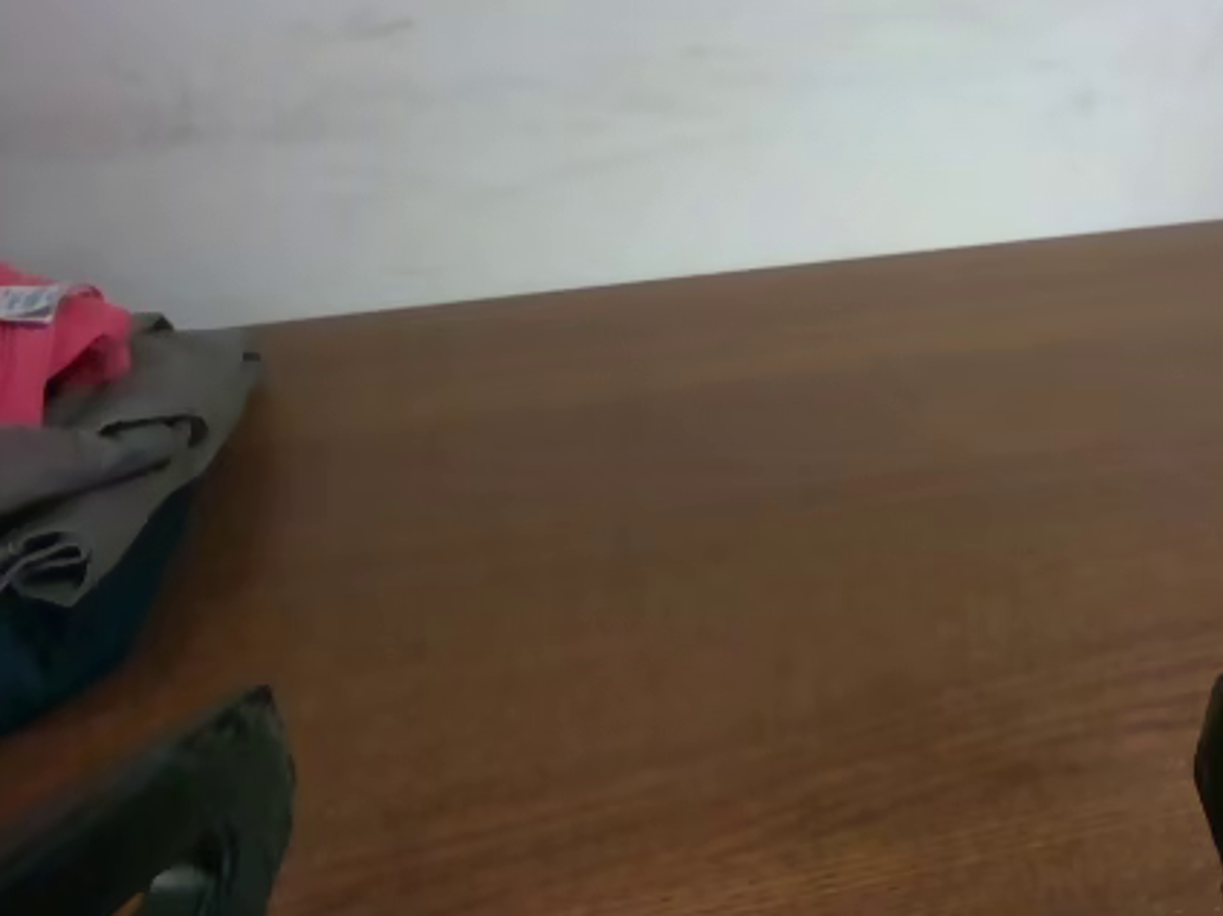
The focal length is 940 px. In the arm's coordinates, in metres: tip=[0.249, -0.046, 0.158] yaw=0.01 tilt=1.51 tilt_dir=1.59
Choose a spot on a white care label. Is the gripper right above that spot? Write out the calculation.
White care label: pixel (18, 304)
Spot straight below the gripper: below the picture
Gap right in the picture ≈ -0.297 m
Gap up in the picture ≈ 0.276 m
Picture right, in the arm's axes = (cos(yaw), sin(yaw)) = (cos(0.01), sin(0.01)) = (1.000, 0.010)
Picture up, in the arm's axes = (-sin(yaw), cos(yaw)) = (-0.010, 1.000)
Move = gap right × picture right + gap up × picture up = -0.297 × (1.000, 0.010) + 0.276 × (-0.010, 1.000) = (-0.300, 0.273) m
New position = tip + move = (0.249, -0.046) + (-0.300, 0.273) = (-0.051, 0.227) m
Distance to move = √((-0.300)² + 0.273²) = 0.406 m
Lined up (within 0.02 m)? 0.406 ≥ 0.02, so no
